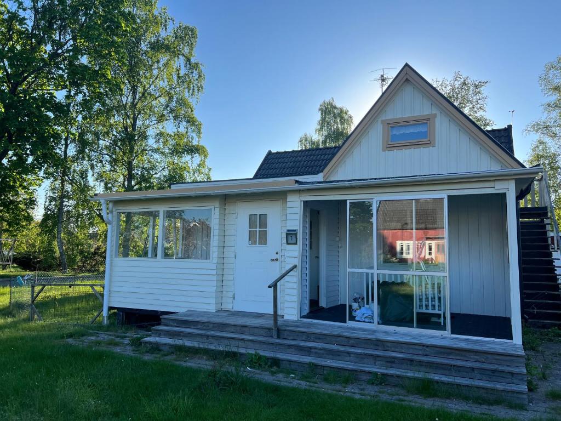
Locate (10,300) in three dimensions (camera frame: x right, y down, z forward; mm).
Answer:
(-7085, 2367, 10305)

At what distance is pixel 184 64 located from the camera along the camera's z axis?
20781mm

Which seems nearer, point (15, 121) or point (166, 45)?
point (15, 121)

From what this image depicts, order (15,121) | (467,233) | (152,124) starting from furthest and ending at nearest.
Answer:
(152,124), (15,121), (467,233)

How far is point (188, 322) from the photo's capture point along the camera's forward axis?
6.73 metres

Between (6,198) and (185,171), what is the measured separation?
7.65 m

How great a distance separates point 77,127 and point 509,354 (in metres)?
18.8

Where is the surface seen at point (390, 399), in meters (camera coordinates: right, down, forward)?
(1.18, 2.02, 4.18)

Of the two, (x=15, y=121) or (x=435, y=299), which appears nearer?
(x=435, y=299)

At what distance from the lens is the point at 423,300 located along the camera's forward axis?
18.3 ft

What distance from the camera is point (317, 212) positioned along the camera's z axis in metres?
8.18

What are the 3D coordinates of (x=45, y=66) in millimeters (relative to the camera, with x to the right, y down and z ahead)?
(-8625, -5291, 14383)

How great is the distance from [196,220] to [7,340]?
3880 millimetres

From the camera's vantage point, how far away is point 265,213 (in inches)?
295

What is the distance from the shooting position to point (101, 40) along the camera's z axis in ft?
46.0

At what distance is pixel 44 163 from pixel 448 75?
2178 cm

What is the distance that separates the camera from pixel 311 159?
1088 centimetres

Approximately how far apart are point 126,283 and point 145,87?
45.1 ft

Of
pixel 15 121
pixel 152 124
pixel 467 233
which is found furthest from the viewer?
pixel 152 124

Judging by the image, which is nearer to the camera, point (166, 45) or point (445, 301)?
point (445, 301)

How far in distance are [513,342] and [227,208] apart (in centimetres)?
523

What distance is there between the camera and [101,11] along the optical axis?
591 inches

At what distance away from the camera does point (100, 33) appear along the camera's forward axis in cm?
1411
